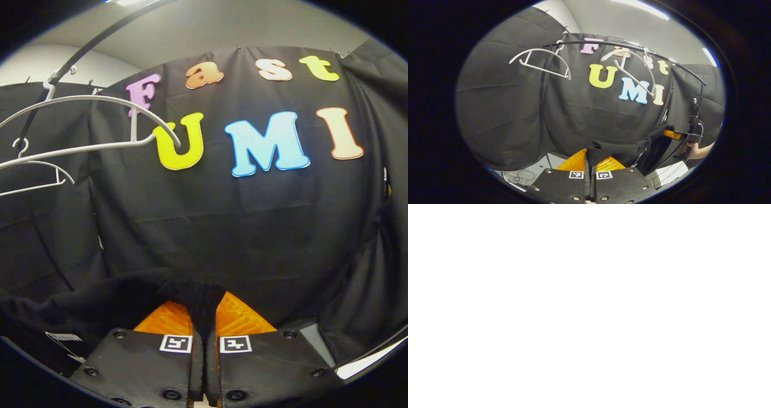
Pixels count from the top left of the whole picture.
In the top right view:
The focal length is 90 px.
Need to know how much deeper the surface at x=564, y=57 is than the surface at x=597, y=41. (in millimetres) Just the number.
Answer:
695
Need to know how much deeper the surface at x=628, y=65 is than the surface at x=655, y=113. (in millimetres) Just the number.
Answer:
125
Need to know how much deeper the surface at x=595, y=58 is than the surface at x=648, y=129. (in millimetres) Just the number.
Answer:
163
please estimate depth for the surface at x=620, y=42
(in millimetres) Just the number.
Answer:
906
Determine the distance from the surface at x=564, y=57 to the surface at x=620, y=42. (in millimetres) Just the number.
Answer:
785
